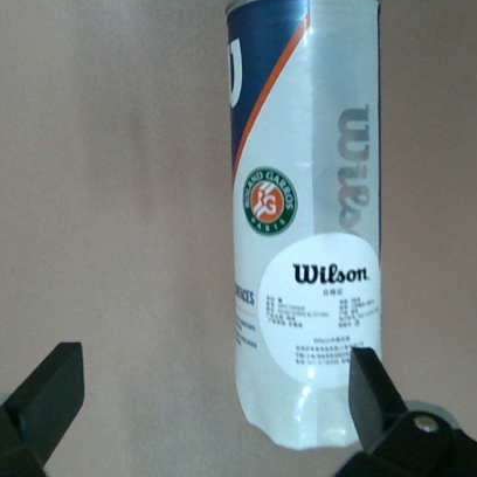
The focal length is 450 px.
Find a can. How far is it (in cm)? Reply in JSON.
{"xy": [303, 32], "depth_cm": 18.9}
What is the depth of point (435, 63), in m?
0.27
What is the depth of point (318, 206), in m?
0.20
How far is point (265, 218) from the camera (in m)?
0.20
